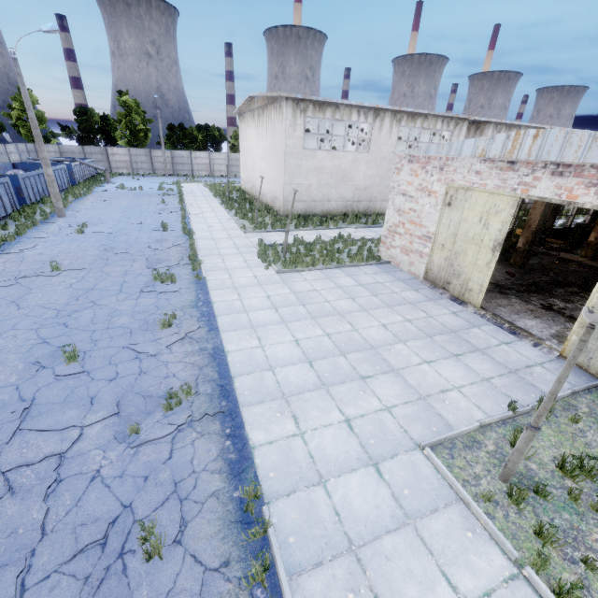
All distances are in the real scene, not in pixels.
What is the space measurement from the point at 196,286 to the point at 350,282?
6250 millimetres

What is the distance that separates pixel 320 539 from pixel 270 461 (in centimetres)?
142

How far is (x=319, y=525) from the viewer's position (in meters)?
4.41

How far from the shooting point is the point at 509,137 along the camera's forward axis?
29.3 ft

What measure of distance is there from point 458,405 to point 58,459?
7814mm

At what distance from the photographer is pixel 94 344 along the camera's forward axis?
7988 mm

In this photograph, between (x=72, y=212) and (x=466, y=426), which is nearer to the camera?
(x=466, y=426)

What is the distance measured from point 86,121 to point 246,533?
5788 centimetres

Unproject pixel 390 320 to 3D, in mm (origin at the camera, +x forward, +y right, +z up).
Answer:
(9984, 3042, -702)

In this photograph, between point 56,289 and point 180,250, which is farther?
point 180,250

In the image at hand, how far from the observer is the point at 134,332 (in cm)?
846

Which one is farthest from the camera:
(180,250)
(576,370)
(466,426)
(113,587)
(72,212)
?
(72,212)

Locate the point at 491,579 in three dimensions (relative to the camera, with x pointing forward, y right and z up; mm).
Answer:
(3947, 2547, -3707)

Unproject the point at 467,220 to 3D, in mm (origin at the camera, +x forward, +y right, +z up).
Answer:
(10820, 6103, 2857)

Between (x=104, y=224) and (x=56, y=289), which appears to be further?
(x=104, y=224)

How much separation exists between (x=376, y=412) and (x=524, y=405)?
3.50 m

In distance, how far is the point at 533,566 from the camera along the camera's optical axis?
4078 mm

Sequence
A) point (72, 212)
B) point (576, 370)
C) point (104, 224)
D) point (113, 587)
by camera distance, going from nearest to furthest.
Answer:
1. point (113, 587)
2. point (576, 370)
3. point (104, 224)
4. point (72, 212)

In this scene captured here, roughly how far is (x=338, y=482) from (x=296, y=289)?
25.1 ft

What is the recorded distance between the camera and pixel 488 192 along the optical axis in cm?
998

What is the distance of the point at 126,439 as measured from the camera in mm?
5500

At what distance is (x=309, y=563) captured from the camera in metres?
4.00

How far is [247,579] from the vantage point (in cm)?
382
